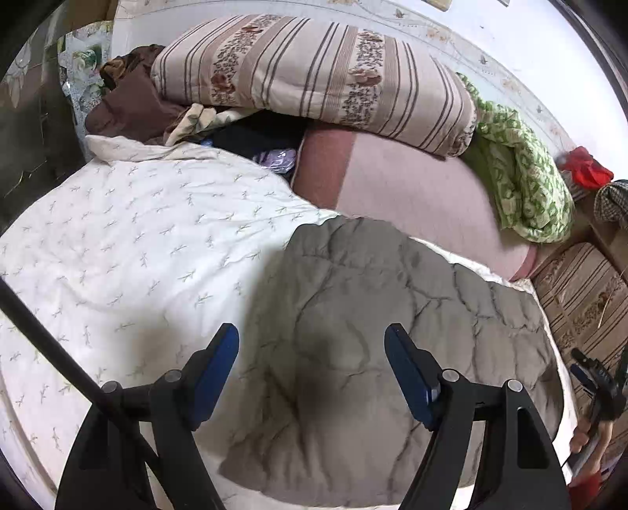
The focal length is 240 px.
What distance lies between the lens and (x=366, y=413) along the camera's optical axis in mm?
146

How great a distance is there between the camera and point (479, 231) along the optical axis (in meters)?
0.505

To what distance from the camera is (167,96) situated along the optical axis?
1.249 ft

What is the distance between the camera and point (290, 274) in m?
0.239

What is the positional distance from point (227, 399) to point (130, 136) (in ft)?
1.764

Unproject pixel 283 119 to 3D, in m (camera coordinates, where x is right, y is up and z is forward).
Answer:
(-0.068, 0.337, 0.492)

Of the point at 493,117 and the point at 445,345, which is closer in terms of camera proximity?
the point at 445,345

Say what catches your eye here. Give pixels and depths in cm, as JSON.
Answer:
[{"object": "white sprig-printed quilt", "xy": [130, 251], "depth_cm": 27.3}, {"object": "grey-brown crinkled garment", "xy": [353, 353], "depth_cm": 17.7}]

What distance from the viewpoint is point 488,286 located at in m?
0.282

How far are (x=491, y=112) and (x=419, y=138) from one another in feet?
0.830

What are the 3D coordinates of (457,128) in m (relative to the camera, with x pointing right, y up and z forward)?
(0.304, 0.283, 0.383)

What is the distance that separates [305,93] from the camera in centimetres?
38.4

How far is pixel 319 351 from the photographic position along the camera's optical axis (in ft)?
0.579

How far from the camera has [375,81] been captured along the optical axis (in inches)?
13.94

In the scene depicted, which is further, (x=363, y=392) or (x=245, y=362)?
(x=245, y=362)

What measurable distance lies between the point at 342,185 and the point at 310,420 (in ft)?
1.439

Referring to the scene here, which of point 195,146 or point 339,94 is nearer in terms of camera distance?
point 339,94

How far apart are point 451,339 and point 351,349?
10.8 centimetres
